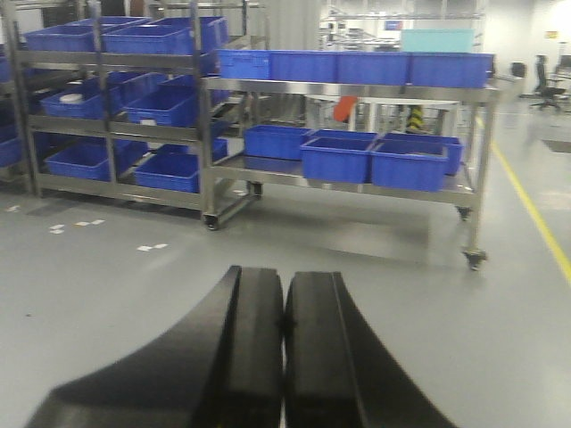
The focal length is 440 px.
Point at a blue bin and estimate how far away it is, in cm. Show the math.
Pixel: (413, 165)
Edge pixels: (372, 162), (445, 168)
Apparent size = √((445 − 372)² + (168 − 162)²) = 73 px
Physical size ≈ 33.9 cm
Distance from the camera = focal length × physical size / apparent size = 440 × 33.9 / 73 = 204.3 cm
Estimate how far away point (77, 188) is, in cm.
287.1
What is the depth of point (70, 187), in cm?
289.2
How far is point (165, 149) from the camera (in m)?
2.934
